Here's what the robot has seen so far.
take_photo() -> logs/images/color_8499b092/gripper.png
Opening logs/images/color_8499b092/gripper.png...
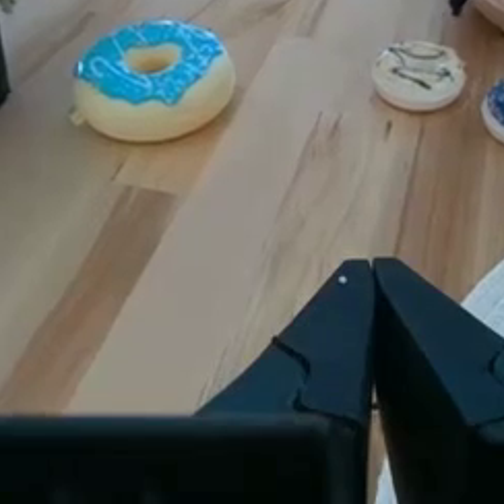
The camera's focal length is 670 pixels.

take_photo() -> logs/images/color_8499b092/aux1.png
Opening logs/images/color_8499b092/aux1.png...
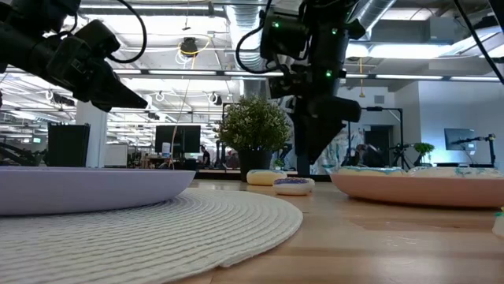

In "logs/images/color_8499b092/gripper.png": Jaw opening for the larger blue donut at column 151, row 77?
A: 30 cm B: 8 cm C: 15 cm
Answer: B
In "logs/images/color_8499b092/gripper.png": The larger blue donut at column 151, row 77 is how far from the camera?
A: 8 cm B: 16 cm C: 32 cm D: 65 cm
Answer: C
